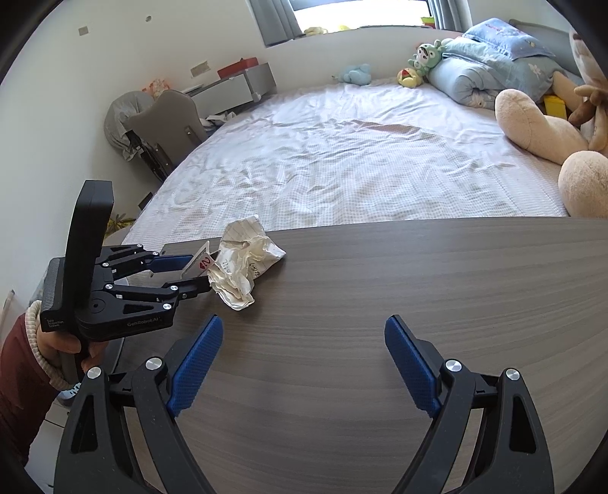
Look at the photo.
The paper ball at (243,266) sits 20 cm from the camera.
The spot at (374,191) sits 42 cm from the camera.
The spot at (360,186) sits 43 cm from the camera.
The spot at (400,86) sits 96 cm from the camera.
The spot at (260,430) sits 13 cm from the camera.
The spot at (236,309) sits 18 cm from the camera.
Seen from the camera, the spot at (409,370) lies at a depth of 8 cm.
